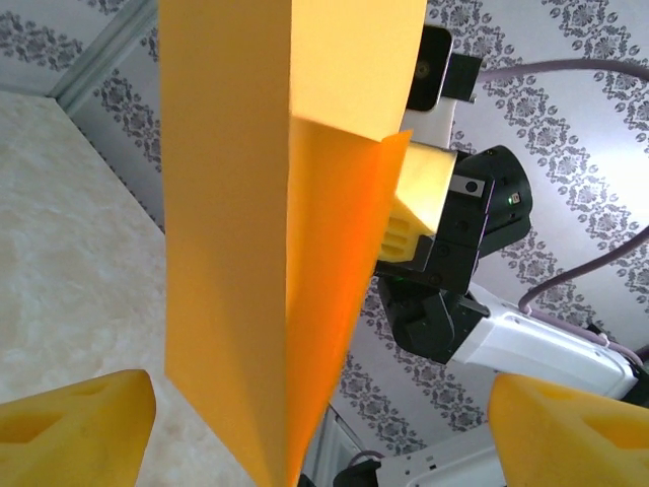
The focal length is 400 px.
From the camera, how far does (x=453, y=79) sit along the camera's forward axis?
0.208 meters

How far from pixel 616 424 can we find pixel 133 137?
82.0cm

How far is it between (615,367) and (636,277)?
17.41 inches

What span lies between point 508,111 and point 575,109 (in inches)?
4.07

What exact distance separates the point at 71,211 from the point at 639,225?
0.889 m

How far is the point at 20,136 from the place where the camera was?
0.563 metres

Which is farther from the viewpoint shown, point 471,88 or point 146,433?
point 471,88

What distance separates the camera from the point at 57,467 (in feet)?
0.205

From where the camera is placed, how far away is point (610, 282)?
27.36 inches

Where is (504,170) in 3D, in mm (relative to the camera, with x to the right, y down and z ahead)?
(128, -52, 272)

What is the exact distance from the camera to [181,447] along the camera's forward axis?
45.6cm

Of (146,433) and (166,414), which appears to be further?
(166,414)

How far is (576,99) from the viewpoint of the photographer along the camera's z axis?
635 mm

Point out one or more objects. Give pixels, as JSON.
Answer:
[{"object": "sheet", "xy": [254, 233]}]

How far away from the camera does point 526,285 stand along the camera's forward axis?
2.321 feet

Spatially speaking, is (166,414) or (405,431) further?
(405,431)

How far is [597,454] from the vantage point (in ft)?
0.198

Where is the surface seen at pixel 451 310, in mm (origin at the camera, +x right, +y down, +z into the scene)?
(103, 49, 308)
